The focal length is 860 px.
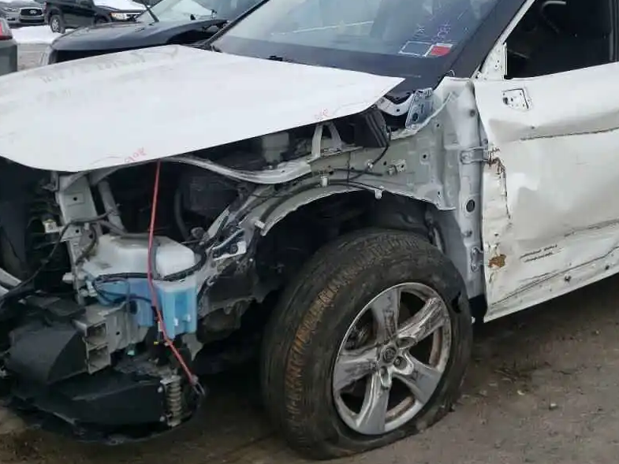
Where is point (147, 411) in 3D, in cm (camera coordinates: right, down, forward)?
(-50, 56, 273)

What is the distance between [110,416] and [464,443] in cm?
139

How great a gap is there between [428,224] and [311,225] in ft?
1.60

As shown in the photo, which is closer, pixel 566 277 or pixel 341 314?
pixel 341 314

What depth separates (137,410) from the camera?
2.71 metres

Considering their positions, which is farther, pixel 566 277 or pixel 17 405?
pixel 566 277

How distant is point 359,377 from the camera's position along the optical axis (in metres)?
3.14

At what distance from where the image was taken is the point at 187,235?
9.71 ft

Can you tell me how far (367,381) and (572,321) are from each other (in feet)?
5.81

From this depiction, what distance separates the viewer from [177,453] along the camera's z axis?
3.35m

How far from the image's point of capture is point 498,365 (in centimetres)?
401

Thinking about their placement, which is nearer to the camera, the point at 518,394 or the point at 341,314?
the point at 341,314

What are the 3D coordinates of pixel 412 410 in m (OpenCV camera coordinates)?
(0.40, 0.70, 3.34)

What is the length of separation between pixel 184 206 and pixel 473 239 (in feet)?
3.72

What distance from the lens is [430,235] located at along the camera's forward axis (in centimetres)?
342

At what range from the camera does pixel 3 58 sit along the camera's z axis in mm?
6614

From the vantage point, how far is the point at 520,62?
11.6 ft

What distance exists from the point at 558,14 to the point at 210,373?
2.22 m

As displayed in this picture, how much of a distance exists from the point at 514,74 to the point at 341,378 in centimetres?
146

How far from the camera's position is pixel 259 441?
3.40 metres

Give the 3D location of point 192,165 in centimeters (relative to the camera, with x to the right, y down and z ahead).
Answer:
(-39, -22, 292)
